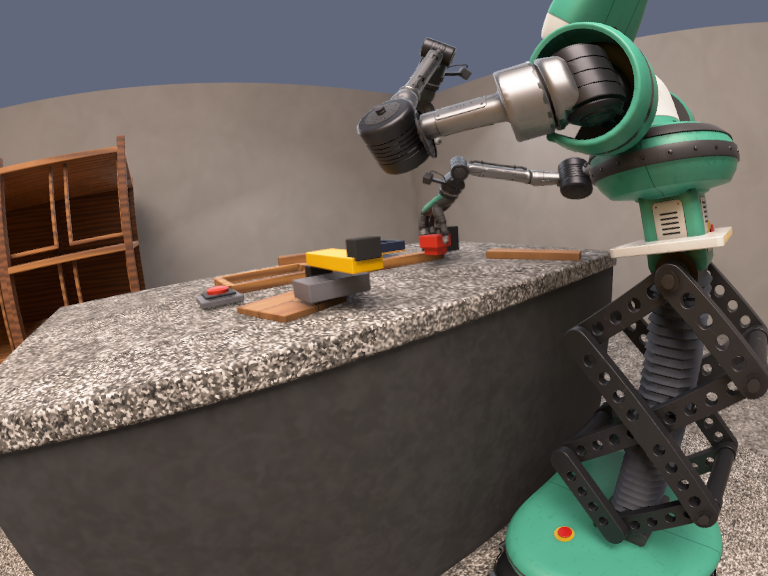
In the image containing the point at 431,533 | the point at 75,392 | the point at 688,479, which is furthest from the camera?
the point at 431,533

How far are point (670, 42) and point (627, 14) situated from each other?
8.062 feet

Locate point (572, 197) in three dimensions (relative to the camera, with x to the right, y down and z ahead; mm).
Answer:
(522, -251, 952)

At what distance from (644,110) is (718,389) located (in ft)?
1.408

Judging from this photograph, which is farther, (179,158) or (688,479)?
(179,158)

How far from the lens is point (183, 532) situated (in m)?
0.443

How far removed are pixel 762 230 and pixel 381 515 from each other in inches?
111.60

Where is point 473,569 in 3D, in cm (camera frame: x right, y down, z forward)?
(24.9, 78.3, 84.4)

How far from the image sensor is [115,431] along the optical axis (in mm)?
385

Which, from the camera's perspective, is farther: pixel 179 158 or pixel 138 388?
pixel 179 158

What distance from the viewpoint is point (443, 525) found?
79.7cm

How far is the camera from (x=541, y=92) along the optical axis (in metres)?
0.405

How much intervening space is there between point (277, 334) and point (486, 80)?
364.6 cm

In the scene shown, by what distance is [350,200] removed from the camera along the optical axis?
13.157 feet

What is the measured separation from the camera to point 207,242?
3.198 meters

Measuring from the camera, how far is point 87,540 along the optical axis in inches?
13.82

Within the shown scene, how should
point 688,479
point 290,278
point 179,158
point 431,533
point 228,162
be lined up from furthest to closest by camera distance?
point 228,162
point 179,158
point 290,278
point 431,533
point 688,479

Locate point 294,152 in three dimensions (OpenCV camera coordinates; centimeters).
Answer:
(-88.9, -134.6, 356.8)

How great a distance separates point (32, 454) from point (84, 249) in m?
2.722

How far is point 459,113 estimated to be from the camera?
486 millimetres

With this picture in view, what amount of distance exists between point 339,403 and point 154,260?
3.072 meters

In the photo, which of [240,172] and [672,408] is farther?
[240,172]

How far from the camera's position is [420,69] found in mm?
649
